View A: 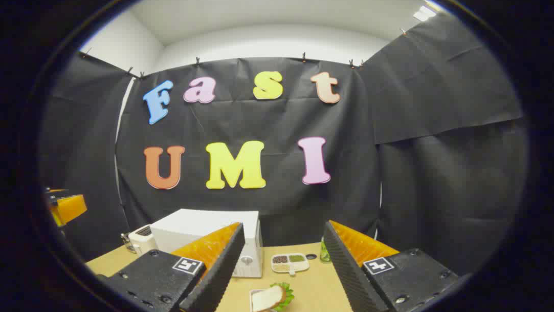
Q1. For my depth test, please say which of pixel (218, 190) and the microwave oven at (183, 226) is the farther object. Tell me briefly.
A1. The more distant is pixel (218, 190).

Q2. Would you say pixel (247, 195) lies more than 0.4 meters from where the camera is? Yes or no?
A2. Yes

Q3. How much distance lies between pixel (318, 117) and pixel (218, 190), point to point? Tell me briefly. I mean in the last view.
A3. About 0.768 meters, straight-line.

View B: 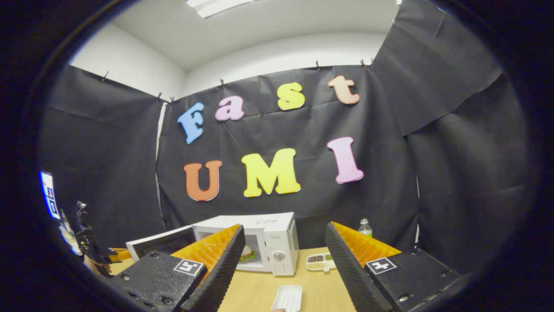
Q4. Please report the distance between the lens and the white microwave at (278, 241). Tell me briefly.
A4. It's about 0.472 meters away.

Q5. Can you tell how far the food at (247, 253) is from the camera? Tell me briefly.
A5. Its depth is about 0.616 meters.

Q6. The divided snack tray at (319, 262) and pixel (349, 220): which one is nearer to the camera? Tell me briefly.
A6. The divided snack tray at (319, 262) is the nearer one.

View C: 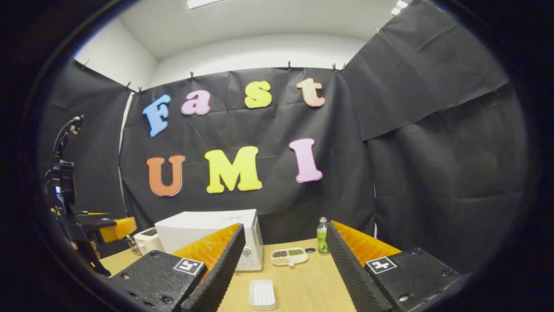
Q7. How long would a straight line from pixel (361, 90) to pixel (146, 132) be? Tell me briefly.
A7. 1.532 meters

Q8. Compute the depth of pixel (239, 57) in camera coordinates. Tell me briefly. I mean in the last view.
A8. It's 1.436 meters away.

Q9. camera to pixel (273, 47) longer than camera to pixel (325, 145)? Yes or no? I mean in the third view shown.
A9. Yes

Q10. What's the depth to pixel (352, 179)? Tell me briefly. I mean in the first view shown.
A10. Somewhere near 0.898 meters.

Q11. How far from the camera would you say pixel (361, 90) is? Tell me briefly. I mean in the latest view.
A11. I'd say 0.919 meters.

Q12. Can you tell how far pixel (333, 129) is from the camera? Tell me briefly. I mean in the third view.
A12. Close to 1.013 meters.

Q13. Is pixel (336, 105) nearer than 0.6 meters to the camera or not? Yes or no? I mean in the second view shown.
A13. No

